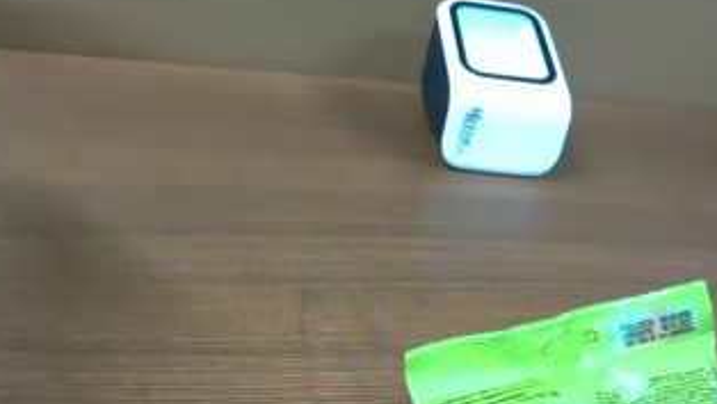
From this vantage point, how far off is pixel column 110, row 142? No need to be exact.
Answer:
19 in.
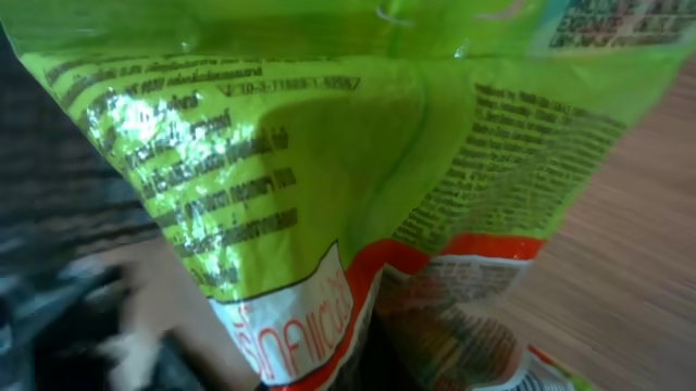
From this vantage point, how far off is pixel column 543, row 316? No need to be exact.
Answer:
10 in.
